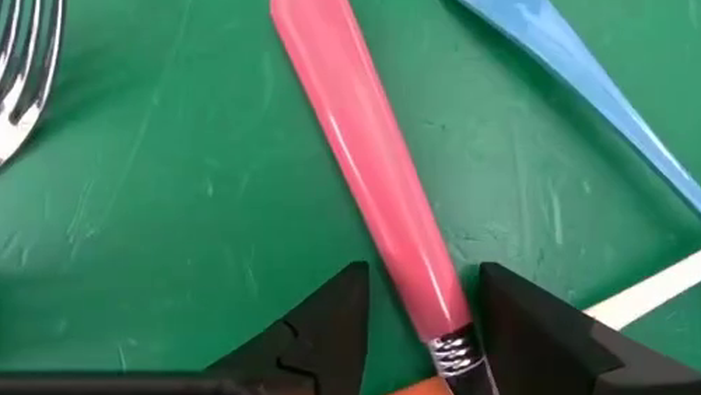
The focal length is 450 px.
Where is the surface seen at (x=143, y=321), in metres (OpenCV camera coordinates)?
(-0.048, 0.029, 0.108)

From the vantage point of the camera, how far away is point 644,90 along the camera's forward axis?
0.359 feet

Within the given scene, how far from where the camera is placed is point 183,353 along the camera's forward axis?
0.349 ft

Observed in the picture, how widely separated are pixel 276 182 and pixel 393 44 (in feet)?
0.150

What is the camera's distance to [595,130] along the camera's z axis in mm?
109

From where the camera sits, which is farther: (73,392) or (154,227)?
(154,227)

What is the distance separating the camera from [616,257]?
0.104m

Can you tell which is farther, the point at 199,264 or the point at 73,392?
the point at 199,264

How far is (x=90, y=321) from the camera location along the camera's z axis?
0.109 m

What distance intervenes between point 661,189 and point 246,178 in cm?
10.1

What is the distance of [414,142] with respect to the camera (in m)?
0.111

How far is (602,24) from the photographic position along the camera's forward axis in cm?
11.3

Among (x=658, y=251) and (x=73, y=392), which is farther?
(x=658, y=251)

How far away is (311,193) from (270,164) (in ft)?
0.041

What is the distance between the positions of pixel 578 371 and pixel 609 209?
0.196 ft

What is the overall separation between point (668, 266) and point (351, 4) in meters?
0.101

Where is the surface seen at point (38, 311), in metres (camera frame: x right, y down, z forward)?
(-0.073, 0.027, 0.110)

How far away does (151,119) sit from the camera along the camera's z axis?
0.116 m

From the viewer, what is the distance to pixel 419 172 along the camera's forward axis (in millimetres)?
110

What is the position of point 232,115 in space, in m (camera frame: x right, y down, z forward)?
(-0.029, -0.020, 0.115)
